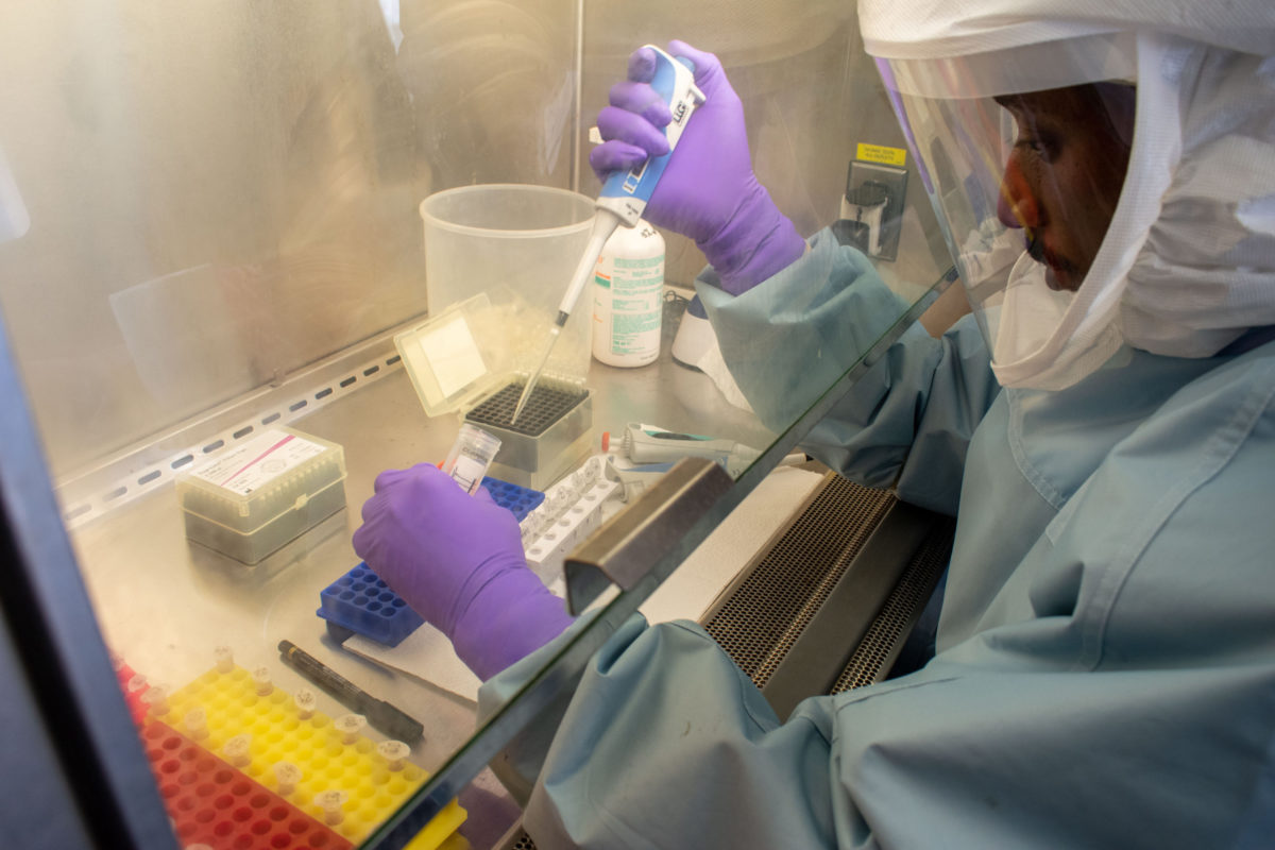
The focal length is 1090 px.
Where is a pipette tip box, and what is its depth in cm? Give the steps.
Pixel: (493, 385)
Edge pixels: (427, 321), (582, 459)
Apparent size = √((582 − 427)² + (459 − 321)²) = 208 px
Physical size ≈ 17.5 cm
Depth = focal length × physical size ÷ apparent size = 1090 × 17.5 ÷ 208 = 91.7 cm
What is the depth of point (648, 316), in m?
1.058
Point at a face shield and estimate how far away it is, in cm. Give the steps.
Pixel: (1031, 190)
Edge pixels: (1007, 50), (1060, 387)
Apparent size = √((1060 − 1007)² + (387 − 50)²) = 341 px
Physical size ≈ 22.6 cm
Depth = focal length × physical size ÷ apparent size = 1090 × 22.6 ÷ 341 = 72.2 cm
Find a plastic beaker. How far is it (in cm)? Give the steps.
Pixel: (512, 262)
Edge pixels: (454, 189), (587, 372)
Apparent size = √((587 − 454)² + (372 − 189)²) = 226 px
Physical size ≈ 19.9 cm
Depth = focal length × physical size ÷ apparent size = 1090 × 19.9 ÷ 226 = 96.0 cm
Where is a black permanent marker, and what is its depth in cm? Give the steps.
Pixel: (352, 695)
Edge pixels: (279, 646), (419, 740)
Apparent size = √((419 − 279)² + (740 − 646)²) = 169 px
Physical size ≈ 10.6 cm
Depth = focal length × physical size ÷ apparent size = 1090 × 10.6 ÷ 169 = 68.4 cm
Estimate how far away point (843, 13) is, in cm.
102.7
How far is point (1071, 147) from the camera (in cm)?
67.9
